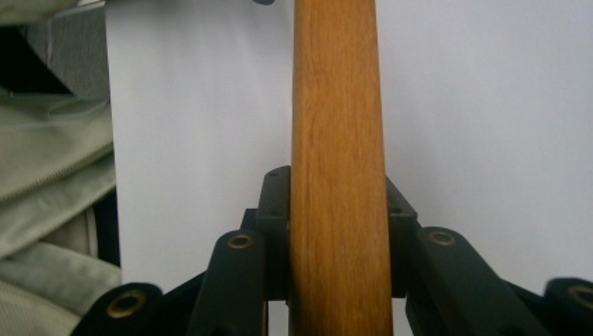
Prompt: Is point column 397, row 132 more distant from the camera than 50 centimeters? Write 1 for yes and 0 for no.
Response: 0

